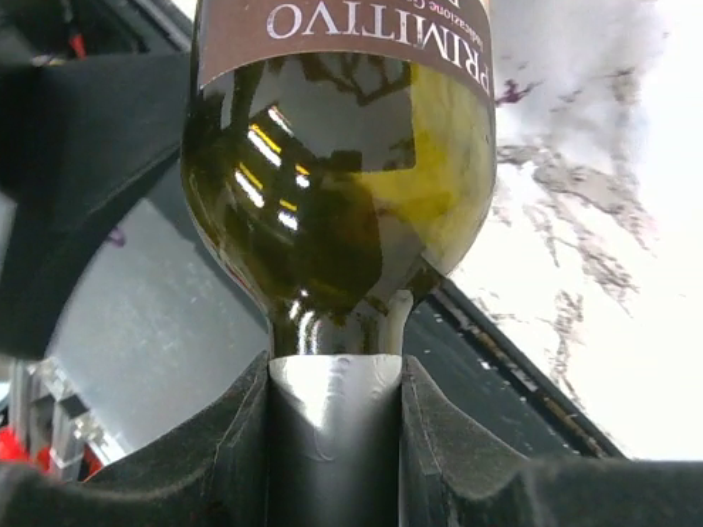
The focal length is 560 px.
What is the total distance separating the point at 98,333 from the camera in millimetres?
612

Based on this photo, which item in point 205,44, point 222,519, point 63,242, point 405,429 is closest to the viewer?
point 222,519

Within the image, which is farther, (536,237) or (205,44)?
(536,237)

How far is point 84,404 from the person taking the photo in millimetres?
715

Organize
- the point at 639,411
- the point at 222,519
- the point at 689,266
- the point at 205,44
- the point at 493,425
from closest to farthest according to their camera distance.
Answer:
1. the point at 222,519
2. the point at 205,44
3. the point at 689,266
4. the point at 639,411
5. the point at 493,425

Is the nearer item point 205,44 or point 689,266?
point 205,44

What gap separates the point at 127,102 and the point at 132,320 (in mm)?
405

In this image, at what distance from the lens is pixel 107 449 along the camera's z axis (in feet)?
2.36

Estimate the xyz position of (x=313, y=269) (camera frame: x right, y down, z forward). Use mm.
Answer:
(-8, 1, 110)

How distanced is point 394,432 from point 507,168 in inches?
6.88

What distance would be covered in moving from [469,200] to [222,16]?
0.209 feet

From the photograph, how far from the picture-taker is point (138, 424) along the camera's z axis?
0.62 m

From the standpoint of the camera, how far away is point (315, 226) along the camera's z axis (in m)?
0.11

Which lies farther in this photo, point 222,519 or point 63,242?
point 63,242

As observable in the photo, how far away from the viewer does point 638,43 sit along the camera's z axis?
0.682 ft

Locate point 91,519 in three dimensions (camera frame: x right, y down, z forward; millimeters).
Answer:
(-20, 19, 41)

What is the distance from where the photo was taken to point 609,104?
0.723 ft

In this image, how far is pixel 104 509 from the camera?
42 mm

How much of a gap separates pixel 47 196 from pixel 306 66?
0.11 metres

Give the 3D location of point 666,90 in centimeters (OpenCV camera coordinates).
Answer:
(11.8, -6.5, 20.6)

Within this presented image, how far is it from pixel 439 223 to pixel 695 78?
149 millimetres

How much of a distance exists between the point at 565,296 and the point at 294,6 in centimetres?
19.6

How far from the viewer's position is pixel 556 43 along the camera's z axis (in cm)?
22.6
